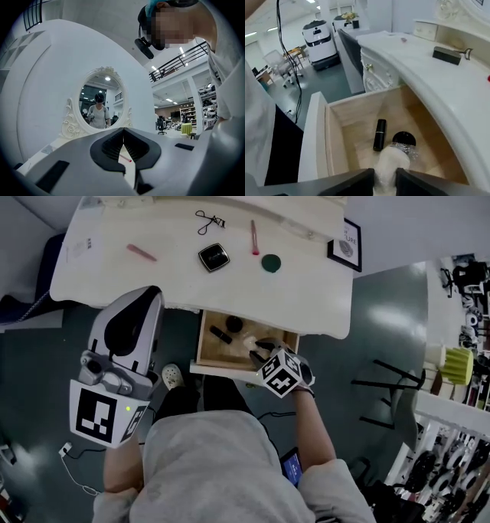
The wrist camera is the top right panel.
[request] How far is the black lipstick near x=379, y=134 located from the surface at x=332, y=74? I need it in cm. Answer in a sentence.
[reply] The distance from the black lipstick near x=379, y=134 to the surface at x=332, y=74 is 205.7 cm.
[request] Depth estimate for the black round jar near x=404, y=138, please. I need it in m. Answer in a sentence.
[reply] The distance from the camera to the black round jar near x=404, y=138 is 0.178 m.
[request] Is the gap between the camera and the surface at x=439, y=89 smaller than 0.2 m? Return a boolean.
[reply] true
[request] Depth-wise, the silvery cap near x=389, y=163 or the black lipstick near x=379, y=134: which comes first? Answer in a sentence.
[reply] Looking at the silvery cap near x=389, y=163 and the black lipstick near x=379, y=134, the camera sits closer to the silvery cap.
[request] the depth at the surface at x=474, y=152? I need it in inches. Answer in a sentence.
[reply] In camera coordinates, the surface at x=474, y=152 has a depth of 1.7 in.
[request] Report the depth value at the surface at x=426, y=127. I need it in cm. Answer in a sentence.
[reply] In camera coordinates, the surface at x=426, y=127 has a depth of 20.2 cm.
